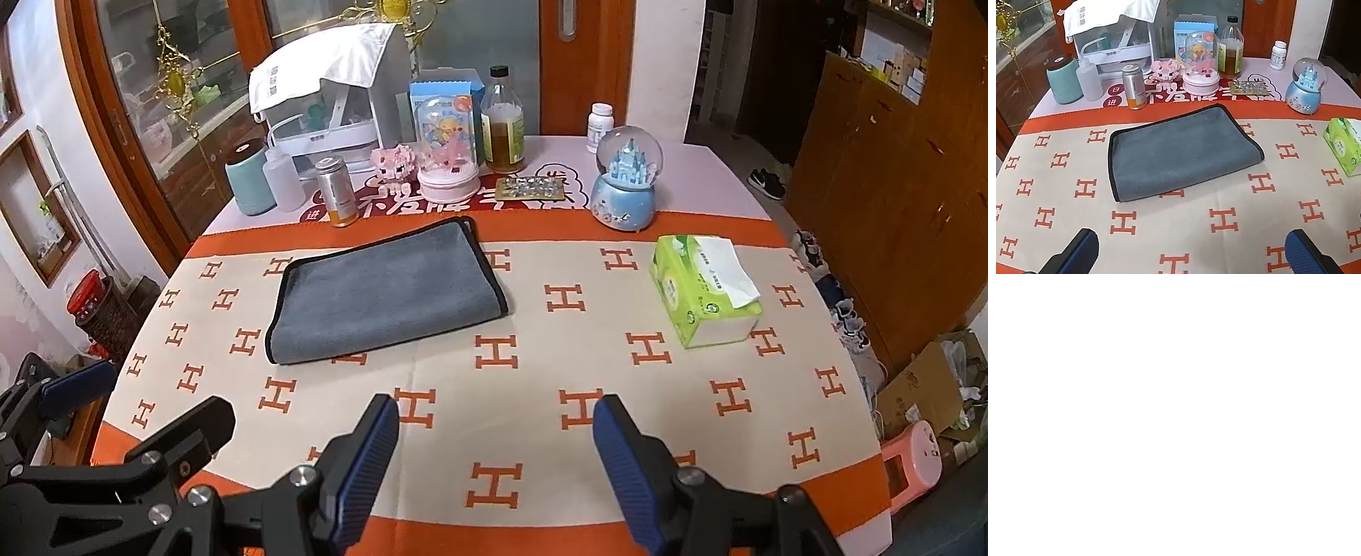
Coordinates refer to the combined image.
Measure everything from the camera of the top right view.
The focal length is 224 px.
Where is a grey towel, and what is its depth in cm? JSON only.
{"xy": [1179, 148], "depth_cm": 46.2}
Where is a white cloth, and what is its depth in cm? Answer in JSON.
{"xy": [1112, 5], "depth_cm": 46.8}
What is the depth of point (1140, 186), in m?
0.388
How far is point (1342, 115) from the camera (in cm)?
55.4
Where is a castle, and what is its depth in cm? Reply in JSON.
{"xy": [1306, 87], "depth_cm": 50.5}
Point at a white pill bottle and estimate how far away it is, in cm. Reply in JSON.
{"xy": [1278, 54], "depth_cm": 66.2}
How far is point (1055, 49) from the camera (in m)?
0.762
